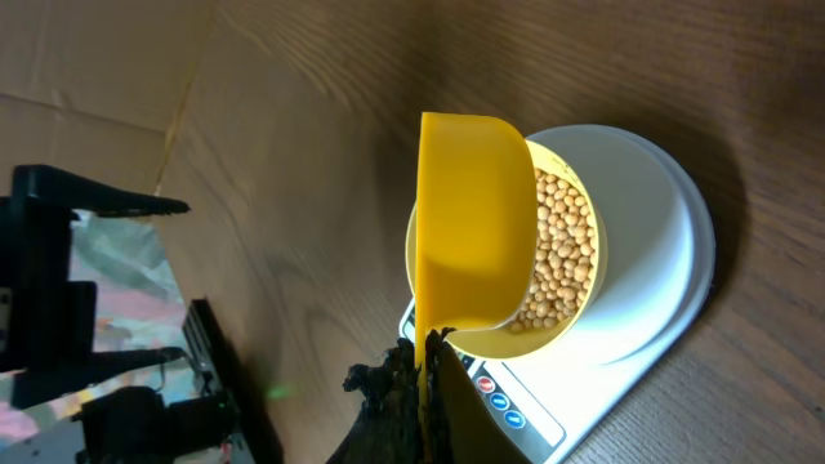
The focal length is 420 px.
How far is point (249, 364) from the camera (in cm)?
54.7
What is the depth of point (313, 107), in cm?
49.7
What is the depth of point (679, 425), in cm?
22.7
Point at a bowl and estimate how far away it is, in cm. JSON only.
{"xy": [499, 343], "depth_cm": 23.1}
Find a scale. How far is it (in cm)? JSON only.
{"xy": [628, 328], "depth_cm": 21.5}
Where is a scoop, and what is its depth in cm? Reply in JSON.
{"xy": [477, 179], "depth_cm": 10.4}
